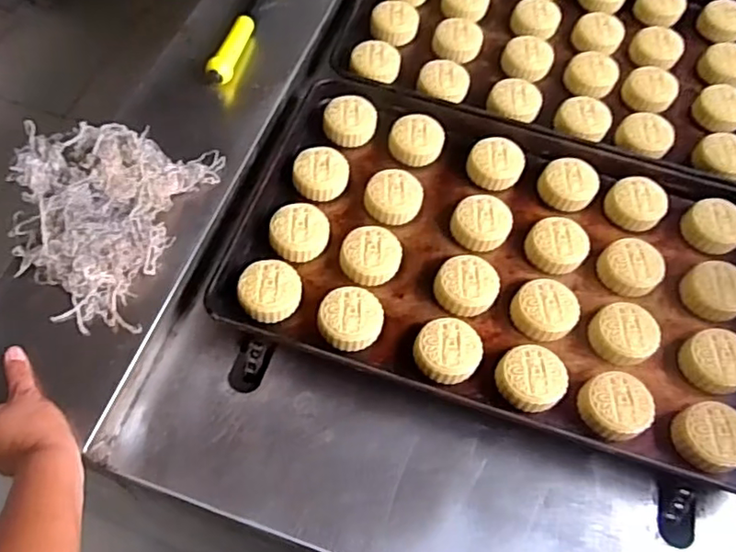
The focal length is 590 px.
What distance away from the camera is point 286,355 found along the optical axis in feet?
2.07

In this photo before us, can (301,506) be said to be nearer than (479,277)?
Yes

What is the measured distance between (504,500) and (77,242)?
49.5 centimetres

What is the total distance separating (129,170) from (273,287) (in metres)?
0.20

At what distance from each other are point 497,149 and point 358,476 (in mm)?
440

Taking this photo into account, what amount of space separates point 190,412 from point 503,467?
325 millimetres

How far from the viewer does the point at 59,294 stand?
0.57 m

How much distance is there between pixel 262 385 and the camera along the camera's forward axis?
616 millimetres

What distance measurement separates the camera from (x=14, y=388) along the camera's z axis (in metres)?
0.50

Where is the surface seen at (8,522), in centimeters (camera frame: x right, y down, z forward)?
(-25.1, 17.2, 37.8)

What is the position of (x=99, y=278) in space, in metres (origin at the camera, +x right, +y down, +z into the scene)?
(-0.270, 0.003, 0.571)

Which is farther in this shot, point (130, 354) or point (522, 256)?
point (522, 256)

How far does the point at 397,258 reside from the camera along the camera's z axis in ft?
2.21

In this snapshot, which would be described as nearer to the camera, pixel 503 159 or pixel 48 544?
pixel 48 544

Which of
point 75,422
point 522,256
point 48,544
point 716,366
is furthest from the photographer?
point 522,256

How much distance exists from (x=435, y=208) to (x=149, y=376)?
1.292 feet

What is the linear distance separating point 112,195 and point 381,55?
16.80 inches

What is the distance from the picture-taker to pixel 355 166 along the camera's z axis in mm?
766

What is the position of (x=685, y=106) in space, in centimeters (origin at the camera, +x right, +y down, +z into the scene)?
(43.7, -23.3, 89.0)

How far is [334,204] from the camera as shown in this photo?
0.73 m

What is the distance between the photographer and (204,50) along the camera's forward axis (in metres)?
0.78

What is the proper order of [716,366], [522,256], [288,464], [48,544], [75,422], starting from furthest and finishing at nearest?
[522,256]
[716,366]
[288,464]
[75,422]
[48,544]

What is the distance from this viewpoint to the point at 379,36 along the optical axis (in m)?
0.89
